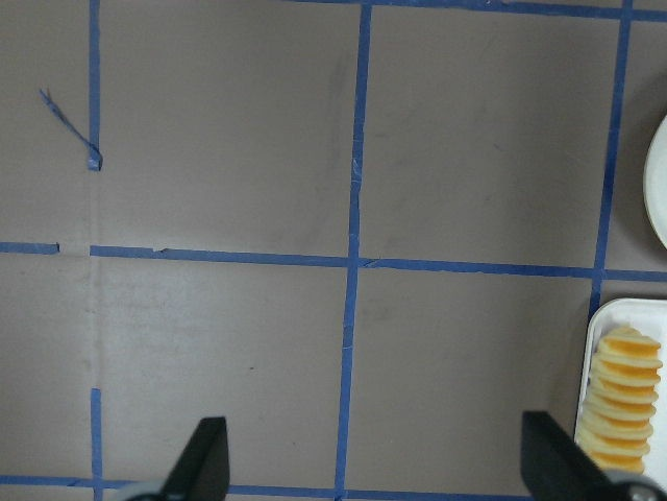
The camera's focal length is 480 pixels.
Euclidean the surface at x=3, y=231–the surface at x=58, y=157: 9 centimeters
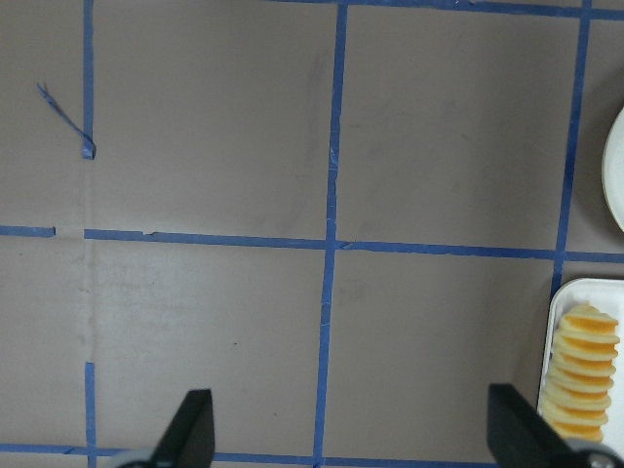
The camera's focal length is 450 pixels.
Euclidean the surface at x=379, y=277–the surface at x=278, y=360: 14 centimeters
